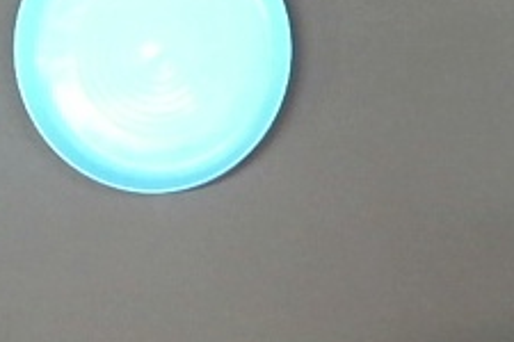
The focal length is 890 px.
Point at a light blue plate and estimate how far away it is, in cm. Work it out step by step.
Location: (149, 19)
Edges: (14, 50), (291, 50)
Apparent size = 291 - 14 = 277 px
Physical size ≈ 18.5 cm
Depth = focal length × physical size / apparent size = 890 × 18.5 / 277 = 59.4 cm
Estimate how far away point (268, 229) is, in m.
0.613
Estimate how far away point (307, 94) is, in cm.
59.7
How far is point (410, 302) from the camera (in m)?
0.613
